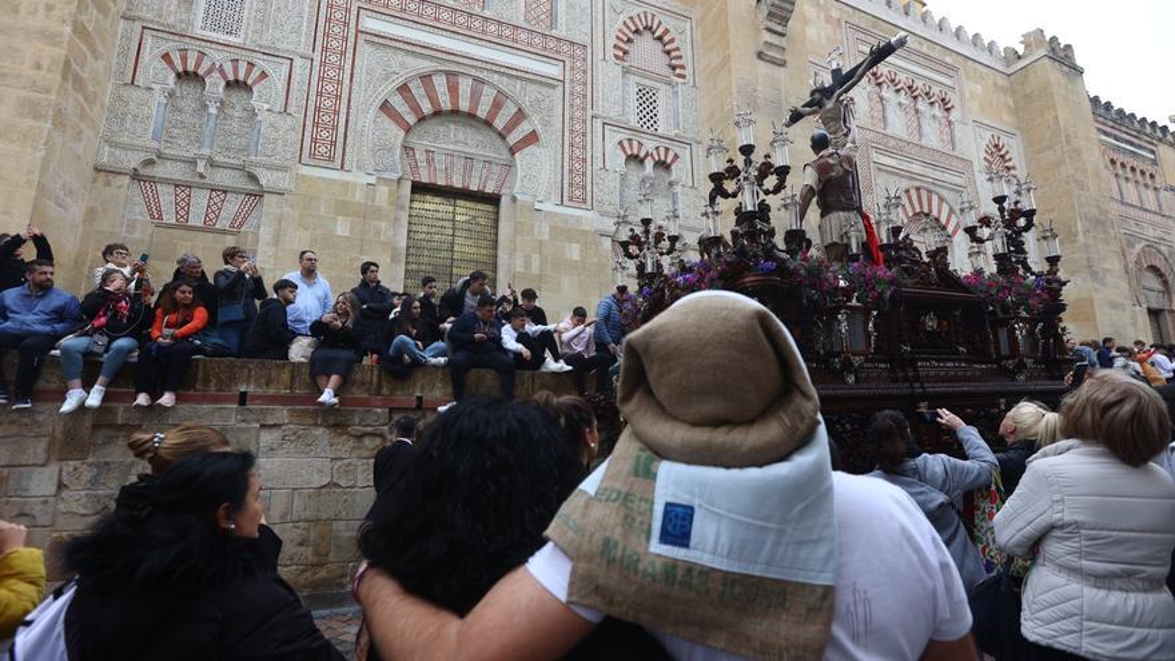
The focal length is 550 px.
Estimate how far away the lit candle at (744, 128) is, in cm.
455.9
